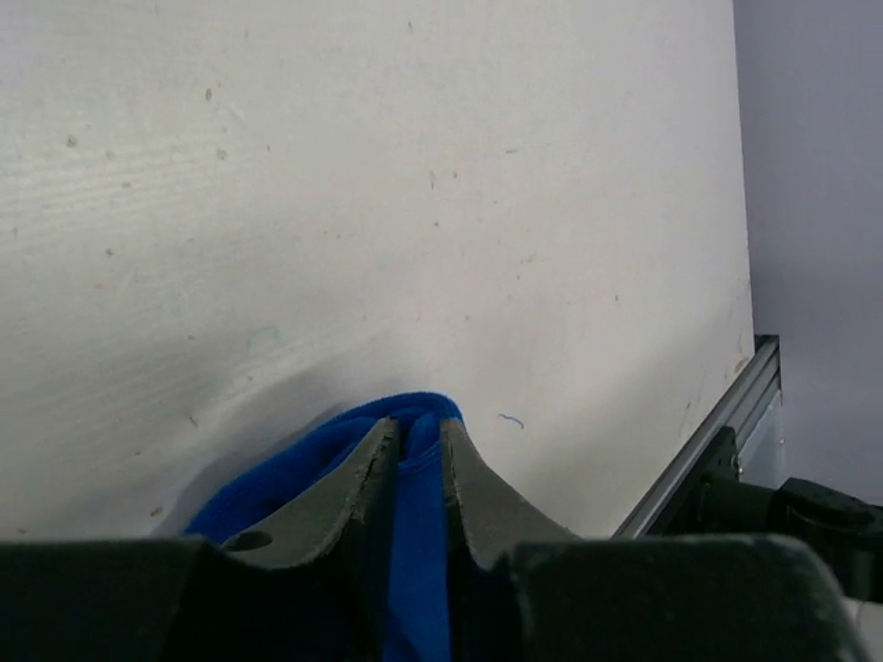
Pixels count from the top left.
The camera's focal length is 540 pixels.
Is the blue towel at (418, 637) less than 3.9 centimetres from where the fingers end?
no
